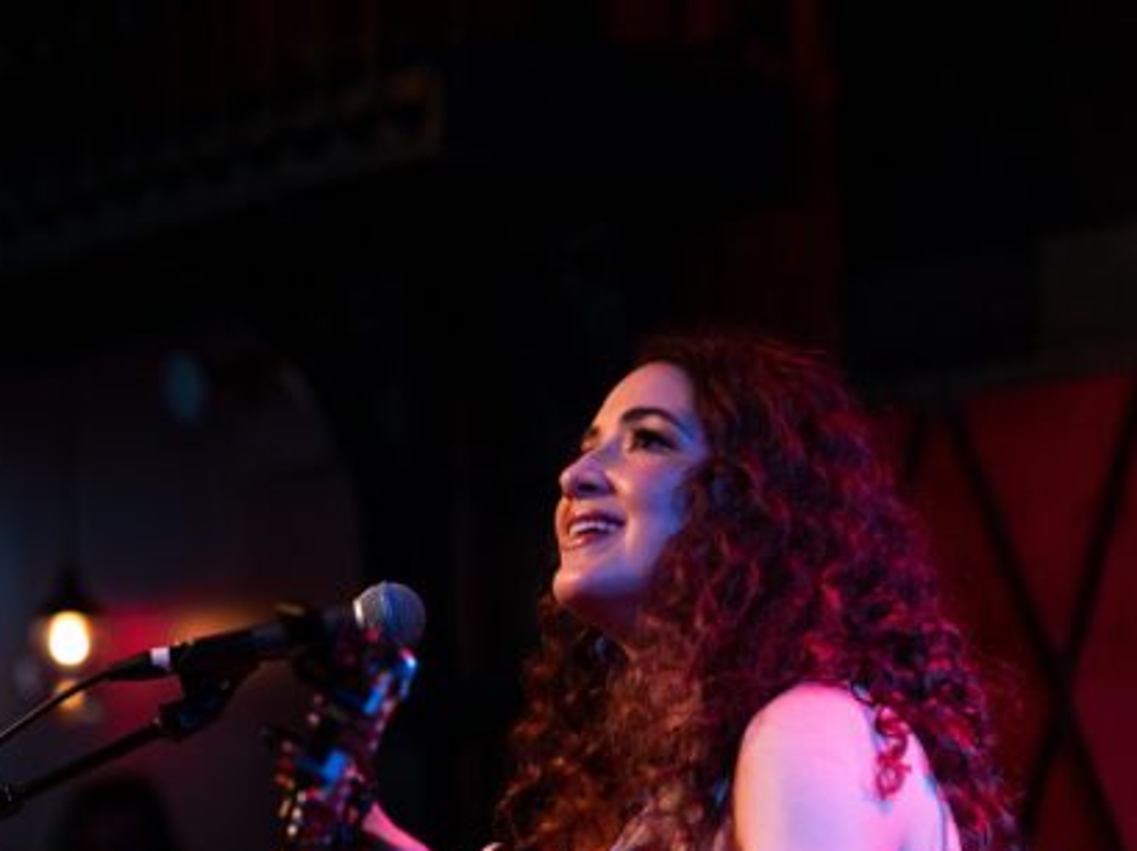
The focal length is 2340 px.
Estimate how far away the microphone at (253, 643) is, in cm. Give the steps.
Edge pixels: (108, 669), (425, 629)
Actual size across the line of sight ≈ 30.1 cm
Size in the image = √((425 − 108)² + (669 − 629)²) = 320 px
Depth = focal length × actual size ÷ size in the image = 2340 × 30.1 ÷ 320 = 220.1 cm
